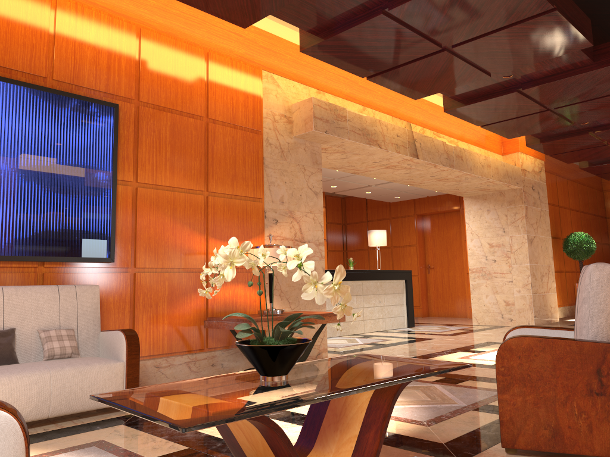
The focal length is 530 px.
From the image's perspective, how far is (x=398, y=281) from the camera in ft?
34.6

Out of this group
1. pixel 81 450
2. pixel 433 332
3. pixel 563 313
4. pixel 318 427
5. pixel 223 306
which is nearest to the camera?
pixel 318 427

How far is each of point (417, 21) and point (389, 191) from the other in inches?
283

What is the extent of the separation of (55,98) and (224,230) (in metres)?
2.07

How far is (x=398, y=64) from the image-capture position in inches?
230

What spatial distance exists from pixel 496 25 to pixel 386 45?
1.05 meters

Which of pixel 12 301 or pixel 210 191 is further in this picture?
pixel 210 191

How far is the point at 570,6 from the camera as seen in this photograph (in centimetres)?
508

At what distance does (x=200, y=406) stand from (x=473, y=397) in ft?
9.58

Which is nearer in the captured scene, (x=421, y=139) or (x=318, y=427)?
(x=318, y=427)

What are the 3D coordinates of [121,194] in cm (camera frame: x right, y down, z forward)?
(-168, -11, 483)

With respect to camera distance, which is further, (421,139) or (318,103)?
(421,139)

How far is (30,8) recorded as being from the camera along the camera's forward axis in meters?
4.45

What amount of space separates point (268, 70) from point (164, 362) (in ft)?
11.6

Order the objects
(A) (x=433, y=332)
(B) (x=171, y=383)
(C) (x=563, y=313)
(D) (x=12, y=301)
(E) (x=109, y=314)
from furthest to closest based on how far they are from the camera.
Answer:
(C) (x=563, y=313) > (A) (x=433, y=332) > (E) (x=109, y=314) > (D) (x=12, y=301) > (B) (x=171, y=383)

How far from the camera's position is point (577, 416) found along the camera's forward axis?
2.57 metres

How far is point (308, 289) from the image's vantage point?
208 cm

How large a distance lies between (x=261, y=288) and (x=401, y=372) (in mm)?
3658

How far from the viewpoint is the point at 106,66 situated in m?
4.88

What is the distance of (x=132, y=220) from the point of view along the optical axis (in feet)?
16.1

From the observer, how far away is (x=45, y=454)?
291cm

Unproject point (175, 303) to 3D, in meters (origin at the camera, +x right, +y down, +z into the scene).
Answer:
(-1.25, 0.93, 5.09)

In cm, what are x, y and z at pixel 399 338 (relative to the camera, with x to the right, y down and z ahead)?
(152, 212, 852)
